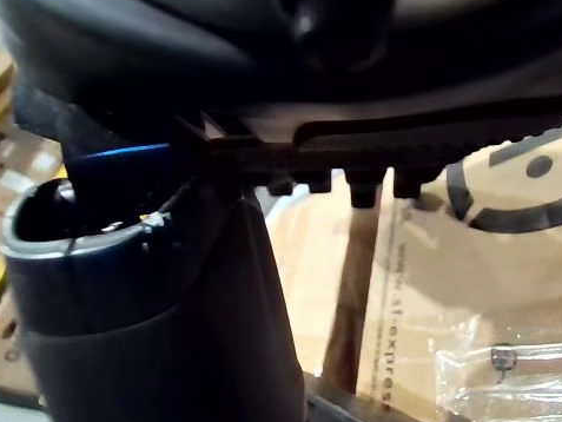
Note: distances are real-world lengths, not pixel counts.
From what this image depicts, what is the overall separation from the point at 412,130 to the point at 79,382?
70 millimetres

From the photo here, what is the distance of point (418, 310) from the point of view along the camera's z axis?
14.5 cm

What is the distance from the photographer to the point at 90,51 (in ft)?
0.173

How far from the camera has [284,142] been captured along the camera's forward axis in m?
0.067

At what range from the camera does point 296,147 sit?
69 millimetres

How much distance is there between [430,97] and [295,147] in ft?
0.083

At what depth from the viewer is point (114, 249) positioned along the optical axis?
5.3 centimetres

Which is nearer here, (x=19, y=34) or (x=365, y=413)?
(x=19, y=34)

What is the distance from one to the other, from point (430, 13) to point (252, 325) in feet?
0.194

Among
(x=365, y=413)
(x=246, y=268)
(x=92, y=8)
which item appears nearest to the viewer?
(x=92, y=8)

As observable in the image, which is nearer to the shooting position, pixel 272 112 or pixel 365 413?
pixel 272 112

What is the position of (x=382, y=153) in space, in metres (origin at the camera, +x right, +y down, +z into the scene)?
(0.020, -0.011, 0.069)

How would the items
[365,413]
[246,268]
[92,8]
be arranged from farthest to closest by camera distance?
[365,413] > [246,268] > [92,8]

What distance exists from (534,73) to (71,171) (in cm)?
7.7

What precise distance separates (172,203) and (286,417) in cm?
5.4

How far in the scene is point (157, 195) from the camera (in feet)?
0.209

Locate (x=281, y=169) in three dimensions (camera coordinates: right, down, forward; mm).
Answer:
(0, -8, 73)

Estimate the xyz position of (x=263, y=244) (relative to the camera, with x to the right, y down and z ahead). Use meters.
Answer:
(-0.004, 0.007, 0.078)

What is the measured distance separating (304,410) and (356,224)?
0.117m

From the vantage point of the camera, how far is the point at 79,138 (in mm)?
63

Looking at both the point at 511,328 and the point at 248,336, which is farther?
the point at 511,328

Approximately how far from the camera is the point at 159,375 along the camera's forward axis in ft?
0.186

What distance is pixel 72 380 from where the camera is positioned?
58mm
